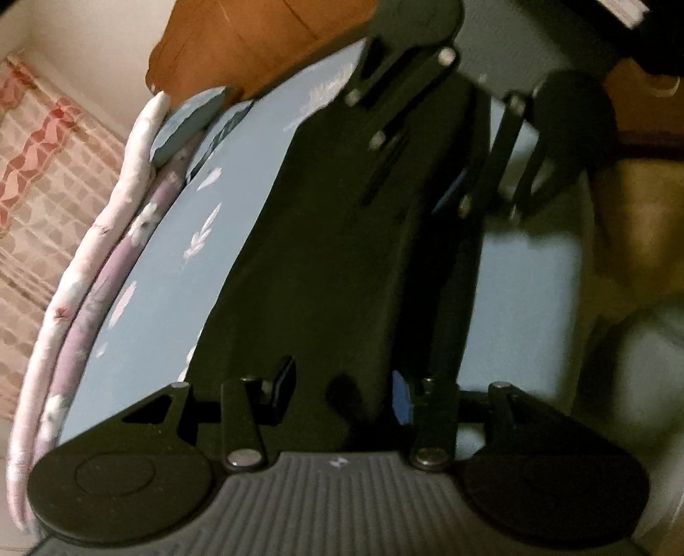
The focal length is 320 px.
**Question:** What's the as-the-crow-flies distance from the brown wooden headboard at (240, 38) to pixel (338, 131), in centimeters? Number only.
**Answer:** 94.2

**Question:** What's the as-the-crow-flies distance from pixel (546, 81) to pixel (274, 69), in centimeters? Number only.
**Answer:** 115.8

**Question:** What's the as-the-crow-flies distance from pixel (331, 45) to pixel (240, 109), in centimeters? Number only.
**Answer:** 47.2

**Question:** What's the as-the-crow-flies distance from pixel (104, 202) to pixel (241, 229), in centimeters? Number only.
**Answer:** 229.6

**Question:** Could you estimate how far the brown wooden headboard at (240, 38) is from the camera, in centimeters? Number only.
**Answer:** 85.1

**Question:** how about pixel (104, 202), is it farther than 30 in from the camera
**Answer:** yes

